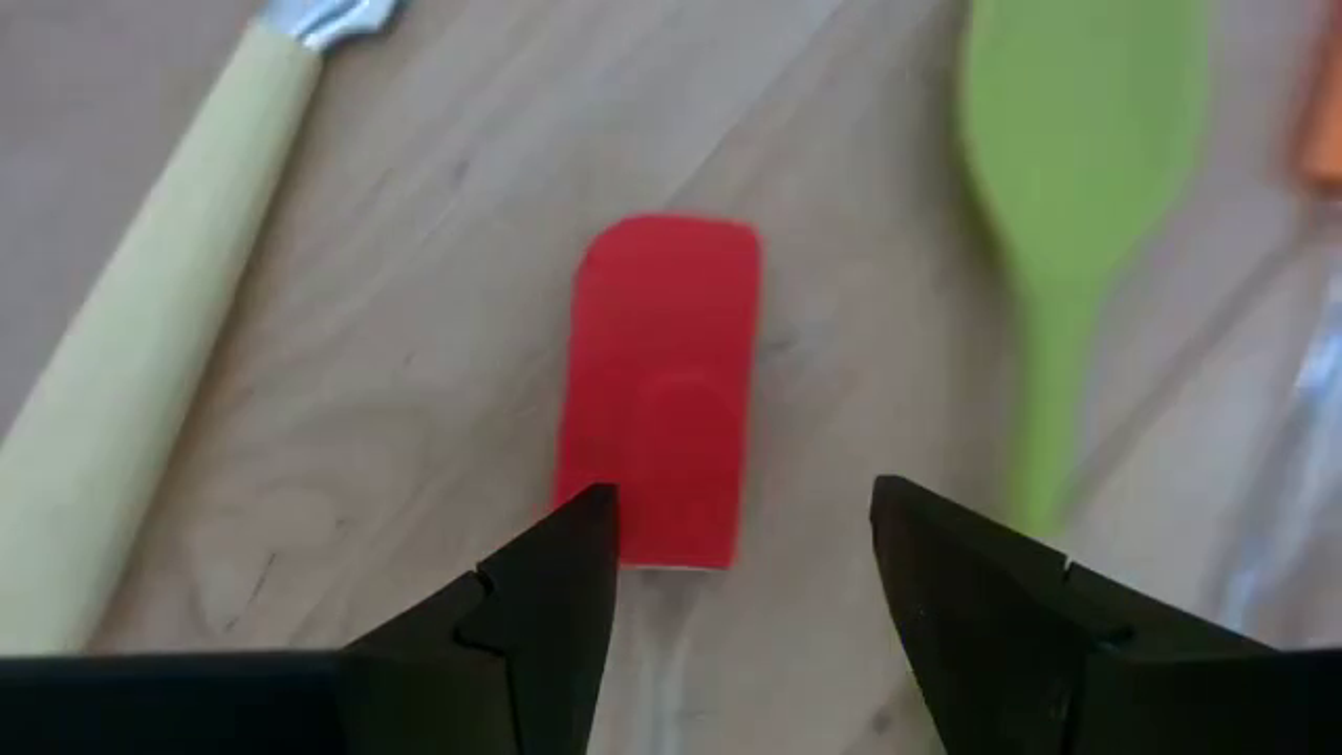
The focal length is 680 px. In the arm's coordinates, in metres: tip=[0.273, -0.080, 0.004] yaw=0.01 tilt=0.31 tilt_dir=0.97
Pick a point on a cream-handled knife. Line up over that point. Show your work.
Cream-handled knife: at (87, 449)
Going straight down, the gripper lands at: (739, 503)
Gap right in the picture ≈ -0.096 m
Gap up in the picture ≈ 0.011 m
Picture right, in the arm's axes = (cos(yaw), sin(yaw)) = (cos(0.01), sin(0.01)) = (1.000, 0.010)
Picture up, in the arm's axes = (-sin(yaw), cos(yaw)) = (-0.010, 1.000)
Move = gap right × picture right + gap up × picture up = -0.096 × (1.000, 0.010) + 0.011 × (-0.010, 1.000) = (-0.096, 0.010) m
Target = tip + move = (0.273, -0.080) + (-0.096, 0.010) = (0.177, -0.070) m
Length of the move = √((-0.096)² + 0.010²) = 0.097 m
Lined up to begin with (within 0.02 m)? 0.097 ≥ 0.02, so no
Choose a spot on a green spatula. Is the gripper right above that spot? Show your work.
Green spatula: at (1083, 84)
Going straight down, the gripper lands at: (739, 503)
Gap right in the picture ≈ 0.057 m
Gap up in the picture ≈ 0.067 m
Picture right, in the arm's axes = (cos(yaw), sin(yaw)) = (cos(0.01), sin(0.01)) = (1.000, 0.010)
Picture up, in the arm's axes = (-sin(yaw), cos(yaw)) = (-0.010, 1.000)
Move = gap right × picture right + gap up × picture up = 0.057 × (1.000, 0.010) + 0.067 × (-0.010, 1.000) = (0.056, 0.068) m
Target = tip + move = (0.273, -0.080) + (0.056, 0.068) = (0.329, -0.012) m
Length of the move = √(0.056² + 0.068²) = 0.088 m
Lined up (within 0.02 m)? 0.088 ≥ 0.02, so no
